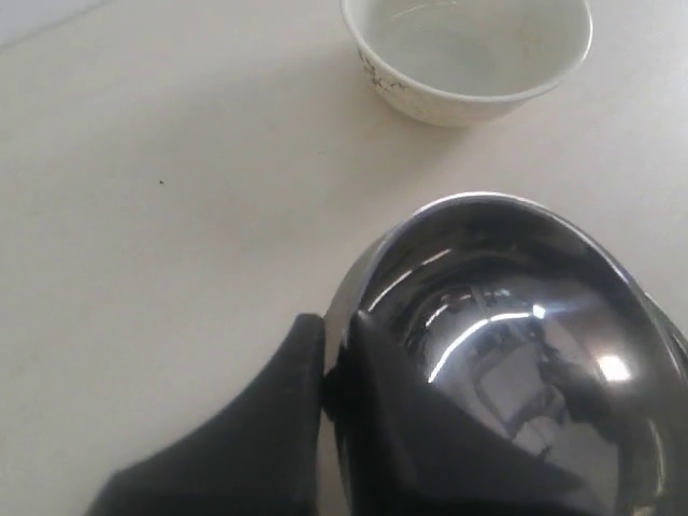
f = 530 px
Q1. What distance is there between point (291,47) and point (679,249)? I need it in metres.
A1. about 0.234 metres

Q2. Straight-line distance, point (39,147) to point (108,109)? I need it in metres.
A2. about 0.039 metres

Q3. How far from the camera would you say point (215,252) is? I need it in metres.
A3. about 0.253 metres

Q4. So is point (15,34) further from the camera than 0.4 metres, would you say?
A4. no

